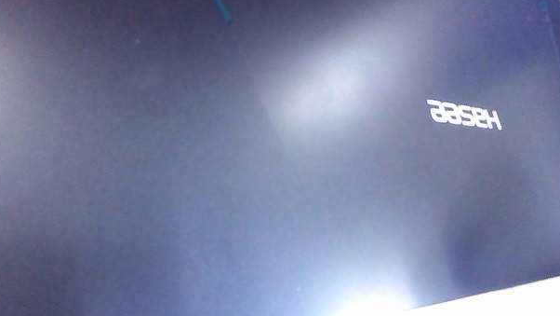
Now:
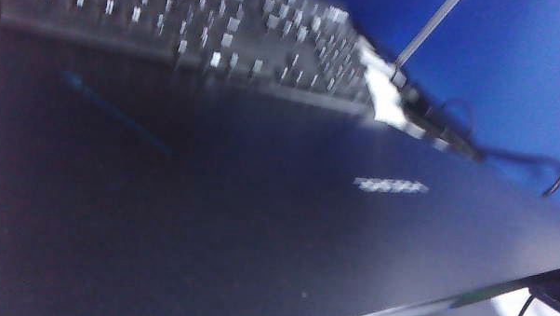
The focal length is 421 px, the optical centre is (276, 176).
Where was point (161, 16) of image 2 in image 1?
out of view
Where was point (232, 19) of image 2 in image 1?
out of view
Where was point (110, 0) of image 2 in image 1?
out of view
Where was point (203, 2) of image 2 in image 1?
out of view
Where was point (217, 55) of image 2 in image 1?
out of view
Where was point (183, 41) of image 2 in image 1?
out of view
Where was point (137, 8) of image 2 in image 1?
out of view
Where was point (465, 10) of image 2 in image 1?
out of view
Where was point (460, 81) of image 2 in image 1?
out of view
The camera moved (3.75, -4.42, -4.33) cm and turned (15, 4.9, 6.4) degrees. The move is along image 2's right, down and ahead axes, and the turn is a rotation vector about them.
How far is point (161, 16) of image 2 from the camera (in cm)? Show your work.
Same point in image 1: out of view, so can't triangulate
Estimated depth: about 32.1 cm
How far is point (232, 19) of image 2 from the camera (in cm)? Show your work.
Same point in image 1: out of view, so can't triangulate
Estimated depth: about 37.1 cm
